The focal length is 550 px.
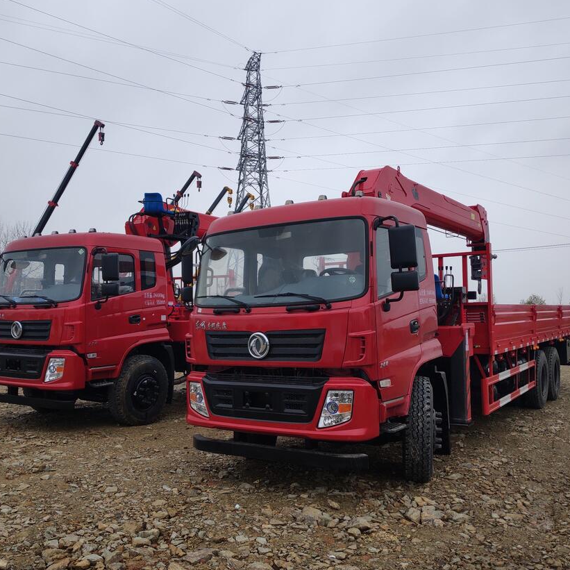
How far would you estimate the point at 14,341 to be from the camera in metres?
7.19

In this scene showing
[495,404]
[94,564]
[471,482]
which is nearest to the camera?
[94,564]

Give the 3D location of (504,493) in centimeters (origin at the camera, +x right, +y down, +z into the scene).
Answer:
(194, 184, 484)

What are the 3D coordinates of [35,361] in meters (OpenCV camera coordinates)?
(-3.17, 0.97, 6.96)

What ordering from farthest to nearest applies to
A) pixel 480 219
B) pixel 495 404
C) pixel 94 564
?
1. pixel 480 219
2. pixel 495 404
3. pixel 94 564

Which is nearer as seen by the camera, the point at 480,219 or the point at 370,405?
the point at 370,405

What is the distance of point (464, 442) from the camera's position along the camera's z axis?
6.62 metres

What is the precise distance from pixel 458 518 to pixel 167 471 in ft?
9.07

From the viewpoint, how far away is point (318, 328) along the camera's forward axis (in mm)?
4353

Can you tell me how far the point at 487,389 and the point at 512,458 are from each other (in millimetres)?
798

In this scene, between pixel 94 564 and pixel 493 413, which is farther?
pixel 493 413

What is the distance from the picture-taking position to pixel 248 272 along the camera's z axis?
4969mm

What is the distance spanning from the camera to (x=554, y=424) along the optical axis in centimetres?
765

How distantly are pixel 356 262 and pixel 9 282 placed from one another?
5.35 meters

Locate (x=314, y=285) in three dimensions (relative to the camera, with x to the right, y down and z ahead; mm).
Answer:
(242, 6, 4577)

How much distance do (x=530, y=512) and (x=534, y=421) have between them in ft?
12.5

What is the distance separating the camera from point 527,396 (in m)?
8.77

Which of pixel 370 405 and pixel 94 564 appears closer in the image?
pixel 94 564

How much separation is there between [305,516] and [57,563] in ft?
5.75

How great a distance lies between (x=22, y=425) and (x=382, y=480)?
528 centimetres

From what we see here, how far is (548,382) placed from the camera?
9.28 metres

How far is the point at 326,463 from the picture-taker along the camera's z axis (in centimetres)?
434

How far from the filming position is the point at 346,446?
5.40m
